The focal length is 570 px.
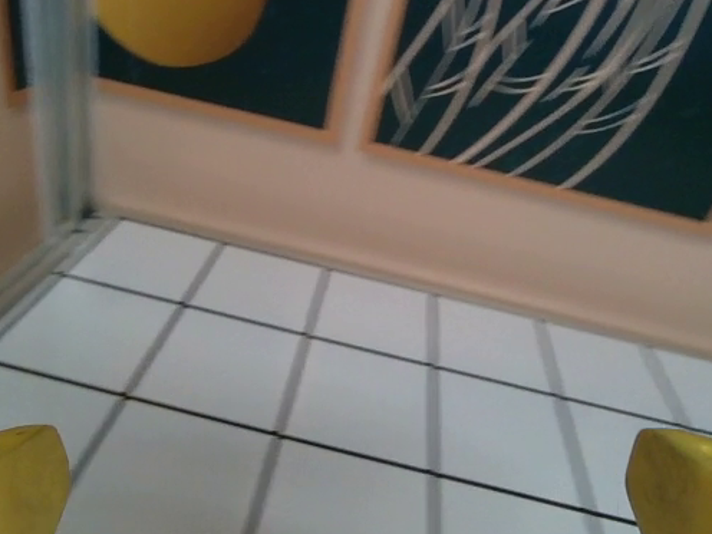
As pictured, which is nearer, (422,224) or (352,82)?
(352,82)

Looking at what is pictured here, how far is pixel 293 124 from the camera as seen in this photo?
50.7cm

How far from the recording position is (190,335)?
16.32 inches

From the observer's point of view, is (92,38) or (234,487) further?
(92,38)

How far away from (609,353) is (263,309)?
30.4 centimetres

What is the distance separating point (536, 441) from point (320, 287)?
0.692ft

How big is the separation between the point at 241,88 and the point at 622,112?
32.4cm

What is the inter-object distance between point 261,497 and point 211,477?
3.1 cm

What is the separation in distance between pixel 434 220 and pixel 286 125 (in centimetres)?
16.3

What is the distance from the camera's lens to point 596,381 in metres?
0.47

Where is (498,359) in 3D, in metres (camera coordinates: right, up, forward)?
(0.116, -0.075, 0.467)

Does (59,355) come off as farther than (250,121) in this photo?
No

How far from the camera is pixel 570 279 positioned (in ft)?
1.81

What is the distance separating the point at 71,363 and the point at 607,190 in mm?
451

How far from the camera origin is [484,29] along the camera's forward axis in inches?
17.67

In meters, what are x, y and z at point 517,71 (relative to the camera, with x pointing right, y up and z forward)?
(0.132, 0.160, 0.462)

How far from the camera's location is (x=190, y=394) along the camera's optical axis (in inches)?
14.49

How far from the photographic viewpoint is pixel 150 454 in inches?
12.77

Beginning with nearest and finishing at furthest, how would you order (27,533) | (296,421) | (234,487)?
(27,533) < (234,487) < (296,421)

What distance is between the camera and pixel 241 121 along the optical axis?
51.1 centimetres

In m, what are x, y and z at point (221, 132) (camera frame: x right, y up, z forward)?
(-0.125, 0.125, 0.519)

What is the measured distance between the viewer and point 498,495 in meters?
0.35

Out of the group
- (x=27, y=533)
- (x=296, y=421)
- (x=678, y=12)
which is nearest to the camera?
(x=27, y=533)
